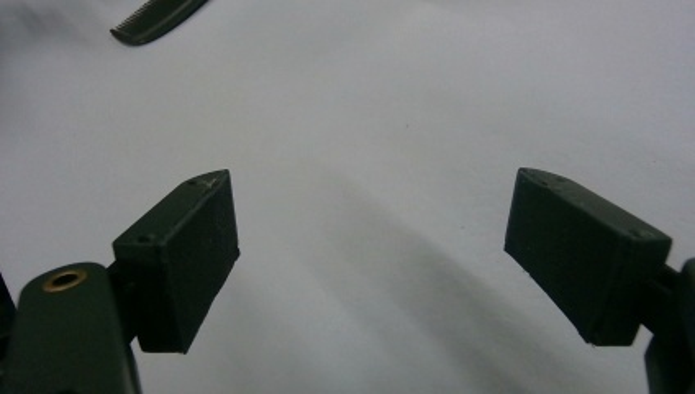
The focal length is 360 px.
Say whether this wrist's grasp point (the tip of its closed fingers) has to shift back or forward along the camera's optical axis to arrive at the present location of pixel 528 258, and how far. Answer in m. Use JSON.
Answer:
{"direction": "back", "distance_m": 0.022}

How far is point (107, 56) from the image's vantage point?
26.3cm

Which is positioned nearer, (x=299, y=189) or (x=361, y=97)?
(x=299, y=189)

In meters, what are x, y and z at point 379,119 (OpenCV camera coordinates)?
(0.017, -0.039, 0.178)

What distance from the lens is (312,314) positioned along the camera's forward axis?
5.32 inches

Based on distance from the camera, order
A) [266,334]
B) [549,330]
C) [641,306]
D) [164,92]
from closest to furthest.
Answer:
[641,306], [549,330], [266,334], [164,92]

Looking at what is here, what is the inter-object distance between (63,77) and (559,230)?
1.084ft

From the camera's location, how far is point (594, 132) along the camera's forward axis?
0.149 metres

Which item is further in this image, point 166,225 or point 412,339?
point 412,339

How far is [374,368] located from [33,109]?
0.290m

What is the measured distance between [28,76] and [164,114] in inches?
6.14

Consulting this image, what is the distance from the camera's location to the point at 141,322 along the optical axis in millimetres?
73

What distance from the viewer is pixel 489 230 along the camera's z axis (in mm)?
136

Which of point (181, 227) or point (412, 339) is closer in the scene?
point (181, 227)

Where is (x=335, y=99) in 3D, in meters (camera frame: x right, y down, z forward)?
(-0.006, -0.053, 0.191)

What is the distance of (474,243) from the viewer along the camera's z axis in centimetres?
13.5

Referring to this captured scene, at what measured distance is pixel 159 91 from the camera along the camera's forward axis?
22.8 centimetres

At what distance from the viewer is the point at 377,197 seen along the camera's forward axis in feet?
0.508

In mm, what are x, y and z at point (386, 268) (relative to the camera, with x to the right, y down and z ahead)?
(15, 27, 138)

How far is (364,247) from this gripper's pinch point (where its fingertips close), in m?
0.034

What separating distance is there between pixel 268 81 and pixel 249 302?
130 millimetres

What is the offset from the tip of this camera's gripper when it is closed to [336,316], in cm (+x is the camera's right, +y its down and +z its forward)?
(-1.2, 3.6, 2.0)

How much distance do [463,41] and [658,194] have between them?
0.385 ft

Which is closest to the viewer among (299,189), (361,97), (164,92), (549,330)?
(549,330)

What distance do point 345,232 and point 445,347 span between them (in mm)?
58

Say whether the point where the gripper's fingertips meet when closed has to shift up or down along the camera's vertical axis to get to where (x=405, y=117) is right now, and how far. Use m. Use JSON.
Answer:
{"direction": "up", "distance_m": 0.048}

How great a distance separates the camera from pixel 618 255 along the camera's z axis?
65mm
